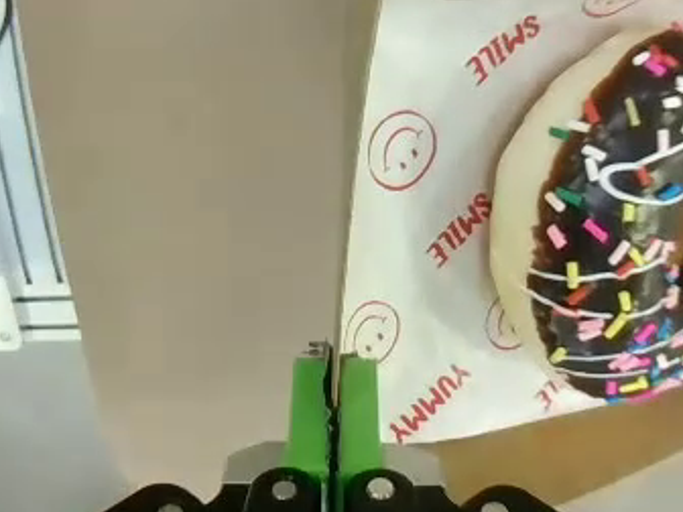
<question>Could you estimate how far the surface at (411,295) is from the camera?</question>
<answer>16.4 centimeters</answer>
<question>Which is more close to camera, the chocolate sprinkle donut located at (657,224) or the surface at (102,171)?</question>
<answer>the chocolate sprinkle donut located at (657,224)</answer>
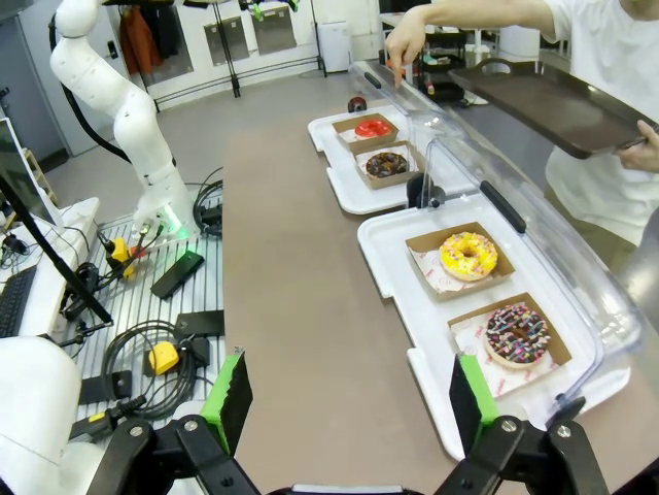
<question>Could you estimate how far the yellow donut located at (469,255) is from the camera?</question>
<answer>59.4 centimeters</answer>
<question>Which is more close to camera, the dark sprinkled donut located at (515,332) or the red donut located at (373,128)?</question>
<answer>the dark sprinkled donut</answer>
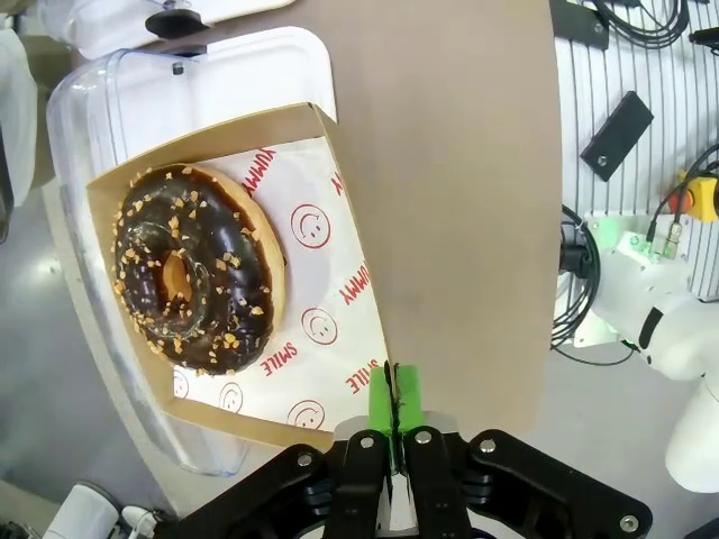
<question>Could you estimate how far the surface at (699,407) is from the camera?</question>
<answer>33.4 centimeters</answer>
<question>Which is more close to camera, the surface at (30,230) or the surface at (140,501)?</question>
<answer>the surface at (30,230)</answer>
